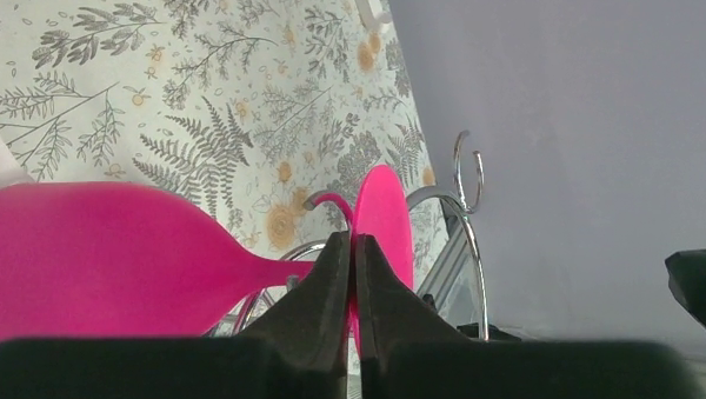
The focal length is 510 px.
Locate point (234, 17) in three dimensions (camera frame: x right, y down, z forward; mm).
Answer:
(-110, -171, 468)

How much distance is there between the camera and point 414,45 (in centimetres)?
82.3

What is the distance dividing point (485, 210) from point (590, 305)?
254 mm

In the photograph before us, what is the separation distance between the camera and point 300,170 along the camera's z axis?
539mm

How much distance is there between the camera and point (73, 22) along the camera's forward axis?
0.34 metres

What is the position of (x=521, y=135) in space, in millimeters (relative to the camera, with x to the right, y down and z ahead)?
(276, -104, 815)

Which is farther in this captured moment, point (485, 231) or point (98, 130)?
point (485, 231)

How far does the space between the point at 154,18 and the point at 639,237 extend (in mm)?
772

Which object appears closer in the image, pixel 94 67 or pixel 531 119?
pixel 94 67

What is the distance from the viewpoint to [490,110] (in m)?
0.82

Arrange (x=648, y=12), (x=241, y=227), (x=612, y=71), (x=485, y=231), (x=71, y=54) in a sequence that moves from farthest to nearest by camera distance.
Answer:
(x=485, y=231), (x=612, y=71), (x=648, y=12), (x=241, y=227), (x=71, y=54)

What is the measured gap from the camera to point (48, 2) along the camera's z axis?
32.5 cm

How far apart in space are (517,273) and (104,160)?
78.0 cm

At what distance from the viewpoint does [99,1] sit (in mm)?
355

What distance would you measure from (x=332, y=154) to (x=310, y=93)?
0.08 m

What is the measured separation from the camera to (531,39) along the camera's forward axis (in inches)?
29.02

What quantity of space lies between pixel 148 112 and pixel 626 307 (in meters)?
0.84

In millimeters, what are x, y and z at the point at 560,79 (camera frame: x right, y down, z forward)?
(313, -181, 746)

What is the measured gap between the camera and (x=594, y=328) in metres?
0.93

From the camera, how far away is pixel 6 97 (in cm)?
30.3

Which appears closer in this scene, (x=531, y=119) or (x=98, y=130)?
(x=98, y=130)

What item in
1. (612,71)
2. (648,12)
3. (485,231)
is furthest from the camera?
(485,231)

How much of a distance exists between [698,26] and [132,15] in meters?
0.68
